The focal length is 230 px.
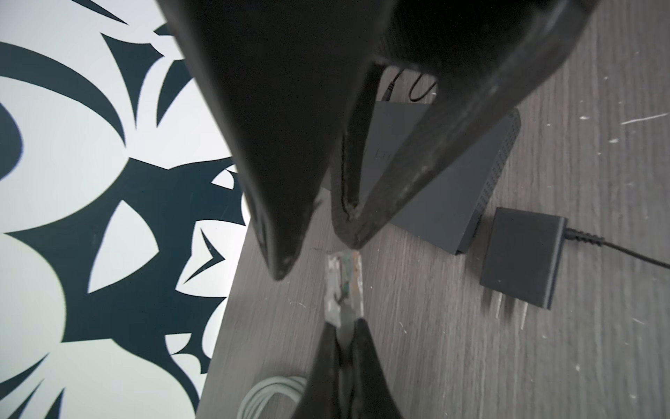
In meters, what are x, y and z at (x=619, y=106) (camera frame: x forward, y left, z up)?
(0.146, -0.173, 0.055)

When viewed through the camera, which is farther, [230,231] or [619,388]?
[230,231]

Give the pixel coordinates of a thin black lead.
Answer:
(387,93)

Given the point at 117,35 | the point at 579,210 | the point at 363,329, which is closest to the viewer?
the point at 363,329

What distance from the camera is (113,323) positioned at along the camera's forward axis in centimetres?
33.3

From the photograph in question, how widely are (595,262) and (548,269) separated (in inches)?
1.33

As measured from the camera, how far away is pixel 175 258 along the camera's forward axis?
0.38m

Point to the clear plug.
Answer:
(344, 286)

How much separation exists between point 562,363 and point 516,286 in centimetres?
4.8

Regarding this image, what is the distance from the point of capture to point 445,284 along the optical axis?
184 millimetres

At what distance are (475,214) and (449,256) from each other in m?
0.04

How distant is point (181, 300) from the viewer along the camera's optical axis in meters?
0.39

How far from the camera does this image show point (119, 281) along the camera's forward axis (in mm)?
336

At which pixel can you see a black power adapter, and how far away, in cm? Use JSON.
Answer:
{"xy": [522, 258], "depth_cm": 13.7}

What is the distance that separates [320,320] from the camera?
0.837 ft

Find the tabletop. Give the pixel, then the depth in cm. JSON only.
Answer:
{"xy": [471, 362], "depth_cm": 16.1}

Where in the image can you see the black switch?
(434,189)

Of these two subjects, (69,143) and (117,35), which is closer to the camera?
(69,143)

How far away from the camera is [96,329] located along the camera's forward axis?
0.32 metres

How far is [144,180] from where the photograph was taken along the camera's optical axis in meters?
0.35

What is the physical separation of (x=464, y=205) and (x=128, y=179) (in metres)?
0.44

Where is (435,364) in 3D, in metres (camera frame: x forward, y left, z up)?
(0.174, -0.068, -0.114)
